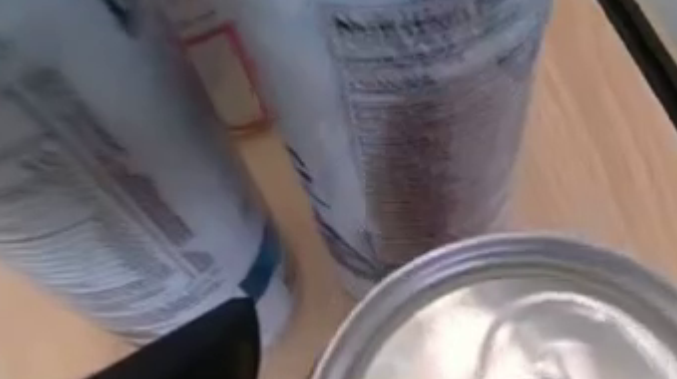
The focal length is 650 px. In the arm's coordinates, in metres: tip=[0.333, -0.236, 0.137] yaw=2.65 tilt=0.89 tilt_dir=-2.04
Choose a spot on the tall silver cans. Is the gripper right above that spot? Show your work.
Tall silver cans: at (414, 46)
Where the gripper would land: (474, 333)
Offset right in the image ≈ -0.009 m
Offset up in the image ≈ 0.030 m
Image right, in the arm's axes = (cos(yaw), sin(yaw)) = (cos(2.65), sin(2.65)) = (-0.882, 0.472)
Image up, in the arm's axes = (-sin(yaw), cos(yaw)) = (-0.472, -0.882)
Move = offset right × image right + offset up × image up = -0.009 × (-0.882, 0.472) + 0.030 × (-0.472, -0.882) = (-0.006, -0.031) m
Target = tip + move = (0.333, -0.236) + (-0.006, -0.031) = (0.327, -0.267) m
Distance to move = √((-0.006)² + (-0.031)²) = 0.032 m
Lined up (within 0.02 m)? 0.032 ≥ 0.02, so no
